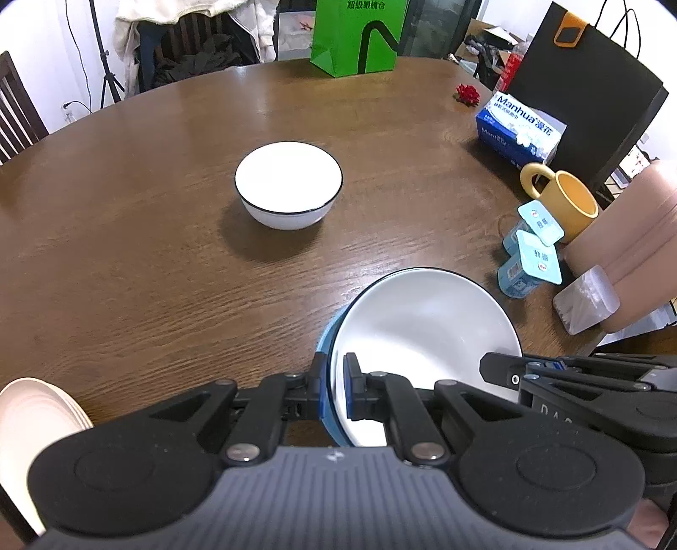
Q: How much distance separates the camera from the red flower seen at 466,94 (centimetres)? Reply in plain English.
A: The distance from the camera to the red flower seen at 466,94 is 56.9 cm.
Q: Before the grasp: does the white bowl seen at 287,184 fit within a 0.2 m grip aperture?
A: Yes.
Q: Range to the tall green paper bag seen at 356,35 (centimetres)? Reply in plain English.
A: The camera sees the tall green paper bag seen at 356,35 at a depth of 49.0 cm.
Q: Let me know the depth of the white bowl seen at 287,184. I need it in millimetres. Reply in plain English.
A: The distance between the lens and the white bowl seen at 287,184 is 369 mm.
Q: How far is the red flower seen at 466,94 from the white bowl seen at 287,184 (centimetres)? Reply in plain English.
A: Measured in 3D, the distance from the red flower seen at 466,94 to the white bowl seen at 287,184 is 49.8 cm.
